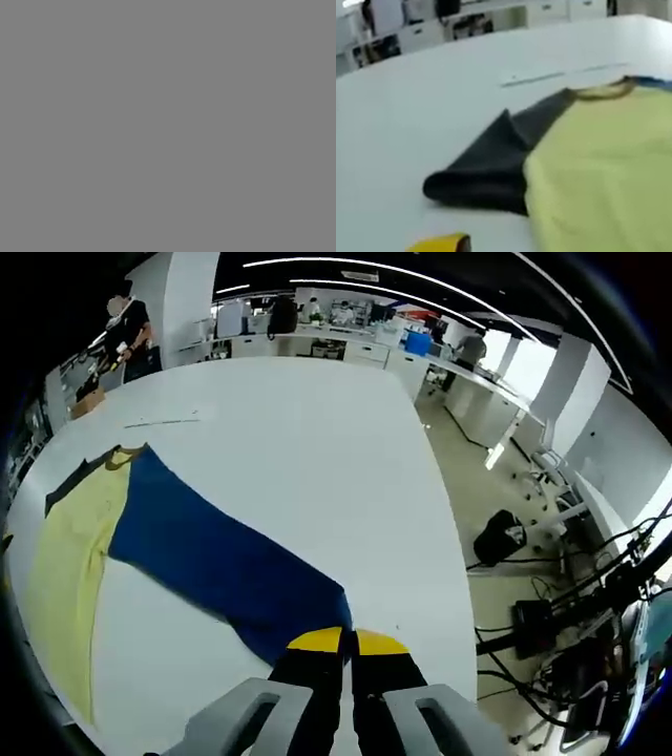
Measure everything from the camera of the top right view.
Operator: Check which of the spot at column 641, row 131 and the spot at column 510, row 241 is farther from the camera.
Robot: spot at column 641, row 131
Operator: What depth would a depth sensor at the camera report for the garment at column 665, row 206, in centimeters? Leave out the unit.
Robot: 20.5
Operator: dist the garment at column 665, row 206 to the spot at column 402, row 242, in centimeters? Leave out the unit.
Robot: 26.2
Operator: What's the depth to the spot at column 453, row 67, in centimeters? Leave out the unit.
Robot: 71.7
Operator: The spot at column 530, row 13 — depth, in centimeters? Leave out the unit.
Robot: 230.6
